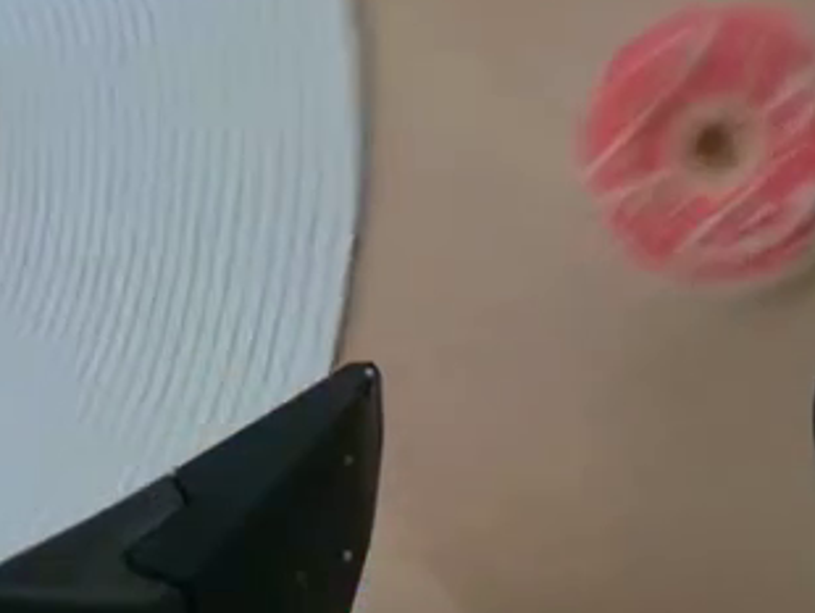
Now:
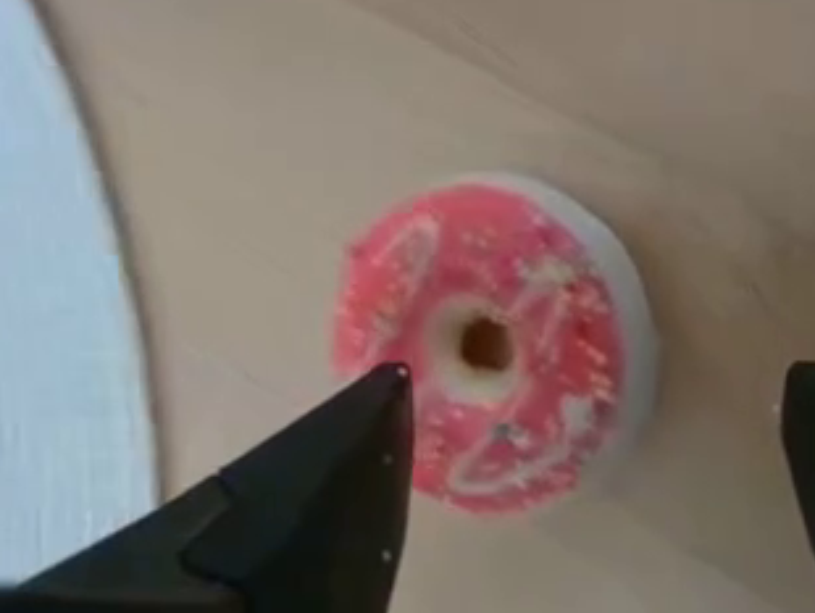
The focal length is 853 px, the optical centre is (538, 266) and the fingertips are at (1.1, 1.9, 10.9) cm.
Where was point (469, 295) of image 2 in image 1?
[726, 95]
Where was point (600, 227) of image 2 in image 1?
out of view
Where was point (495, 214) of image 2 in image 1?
[763, 28]
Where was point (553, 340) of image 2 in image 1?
[799, 135]
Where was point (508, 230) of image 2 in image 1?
[774, 42]
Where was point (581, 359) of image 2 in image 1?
out of view
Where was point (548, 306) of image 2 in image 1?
[801, 106]
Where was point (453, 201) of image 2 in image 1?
[726, 14]
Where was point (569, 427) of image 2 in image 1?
[799, 210]
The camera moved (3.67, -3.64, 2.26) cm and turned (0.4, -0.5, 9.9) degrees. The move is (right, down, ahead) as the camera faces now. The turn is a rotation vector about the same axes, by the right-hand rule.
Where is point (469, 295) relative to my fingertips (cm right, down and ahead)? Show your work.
Same point in image 1: (726, 95)
Lens distortion: small
Corrected for the turn = (726, 95) rotated by (-0.4, 0.5, -9.9) degrees = (702, 70)
Disparity in x = 702 - 469 = 233 px
Pixels from centre = 702 - 538 = 164 px
Depth = (focal length * move right - pixels from centre * move ahead) / disparity = (853 * 3.67 - 164 * 2.26) / 233 = (3130.51 - 370.64) / 233 = 2759.87 / 233 = 11.8 cm
Right of the camera = (x - centre x) * depth / focal length = (469 - 538) * 11.8 / 853 = -1.0 cm
Down from the camera = (y - centre y) * depth / focal length = (295 - 266) * 11.8 / 853 = 0.4 cm
Offset = (right, down, depth) - fingertips = (-1.0, 0.4, 11.8) - (1.1, 1.9, 10.9) = (-2.1, -1.5, 0.9) cm
Between the fingers? maybe
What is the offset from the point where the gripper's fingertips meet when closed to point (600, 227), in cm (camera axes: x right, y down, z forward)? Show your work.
Same point in image 1: out of view, so can't triangulate
Depth: about 12.2 cm
Right of the camera = (x - centre x) * depth / focal length = (600 - 538) * 12.2 / 853 = 0.9 cm
Down from the camera = (y - centre y) * depth / focal length = (227 - 266) * 12.2 / 853 = -0.6 cm
Offset = (right, down, depth) - fingertips = (0.9, -0.6, 12.2) - (1.1, 1.9, 10.9) = (-0.2, -2.5, 1.3) cm
Between the fingers? no
